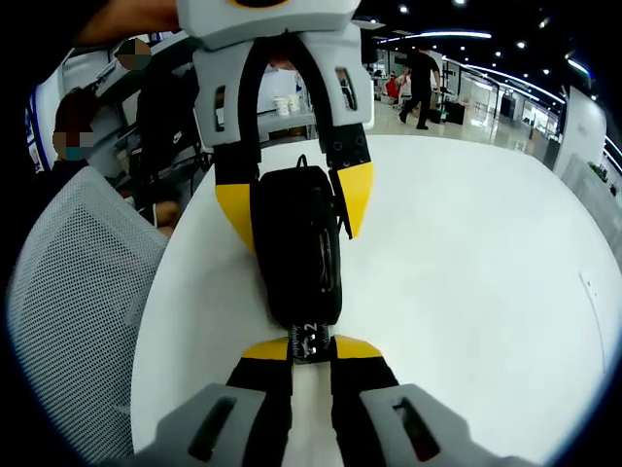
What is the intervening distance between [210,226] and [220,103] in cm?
17.0

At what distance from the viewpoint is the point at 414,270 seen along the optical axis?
0.159 metres

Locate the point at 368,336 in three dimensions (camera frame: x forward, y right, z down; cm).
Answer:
(12.7, 3.8, 6.5)

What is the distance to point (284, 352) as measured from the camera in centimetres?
8.8

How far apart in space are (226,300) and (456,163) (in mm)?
415

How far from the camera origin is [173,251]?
204mm

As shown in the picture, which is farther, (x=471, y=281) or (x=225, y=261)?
(x=225, y=261)

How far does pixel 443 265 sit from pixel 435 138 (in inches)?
15.96

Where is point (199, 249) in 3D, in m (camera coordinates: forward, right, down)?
(0.202, -0.126, 0.009)

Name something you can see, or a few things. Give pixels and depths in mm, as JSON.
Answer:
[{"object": "blade", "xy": [309, 337], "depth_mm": 111}]

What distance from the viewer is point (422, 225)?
0.641 feet

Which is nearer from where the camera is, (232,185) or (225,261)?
(232,185)

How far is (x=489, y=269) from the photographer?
0.146m

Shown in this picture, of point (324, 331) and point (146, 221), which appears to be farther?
point (146, 221)

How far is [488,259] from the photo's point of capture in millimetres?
154

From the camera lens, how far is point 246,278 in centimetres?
17.1

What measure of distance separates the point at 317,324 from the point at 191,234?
0.628ft

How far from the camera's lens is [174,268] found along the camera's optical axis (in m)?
0.186
